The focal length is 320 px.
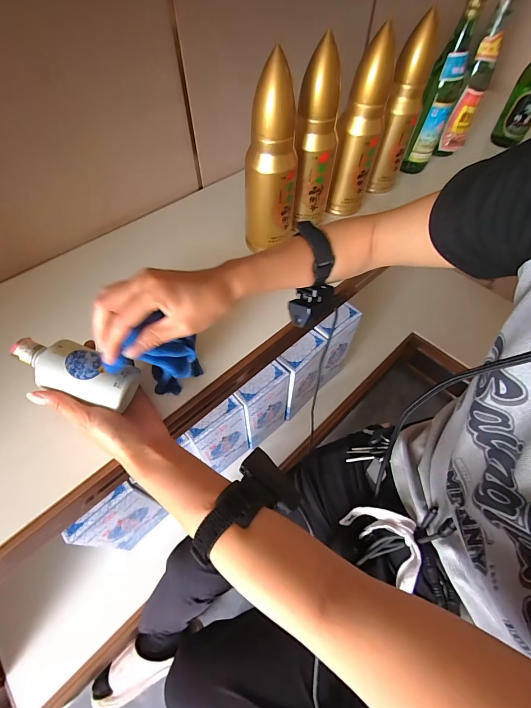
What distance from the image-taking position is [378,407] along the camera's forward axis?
1.13 m

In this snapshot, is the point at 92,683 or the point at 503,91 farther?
the point at 503,91

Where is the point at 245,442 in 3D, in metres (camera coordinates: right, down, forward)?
(-0.052, 0.225, 0.808)

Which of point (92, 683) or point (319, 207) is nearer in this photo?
point (319, 207)

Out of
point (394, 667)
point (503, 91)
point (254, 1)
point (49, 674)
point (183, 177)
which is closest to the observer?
point (394, 667)

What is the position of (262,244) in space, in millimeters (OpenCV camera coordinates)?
(-4, -175, 510)

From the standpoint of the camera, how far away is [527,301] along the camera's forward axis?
0.22 m

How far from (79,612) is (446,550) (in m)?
0.86

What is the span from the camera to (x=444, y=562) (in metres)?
0.32

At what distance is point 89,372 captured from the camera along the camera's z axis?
1.029ft

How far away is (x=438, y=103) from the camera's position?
22.39 inches

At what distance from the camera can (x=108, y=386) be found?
315 mm

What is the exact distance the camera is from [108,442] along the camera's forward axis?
31.1 centimetres

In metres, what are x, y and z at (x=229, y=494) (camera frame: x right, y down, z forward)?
(-0.033, 0.128, 0.291)

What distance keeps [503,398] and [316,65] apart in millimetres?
439

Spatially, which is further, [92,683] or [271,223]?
[92,683]

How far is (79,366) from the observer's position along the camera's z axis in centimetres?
31.3

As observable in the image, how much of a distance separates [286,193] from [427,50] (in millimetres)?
307

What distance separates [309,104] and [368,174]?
0.482 feet

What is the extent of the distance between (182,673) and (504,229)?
0.63 m

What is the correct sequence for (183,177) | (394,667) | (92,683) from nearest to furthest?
(394,667) → (183,177) → (92,683)

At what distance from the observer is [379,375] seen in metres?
1.09

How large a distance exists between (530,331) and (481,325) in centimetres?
129.3
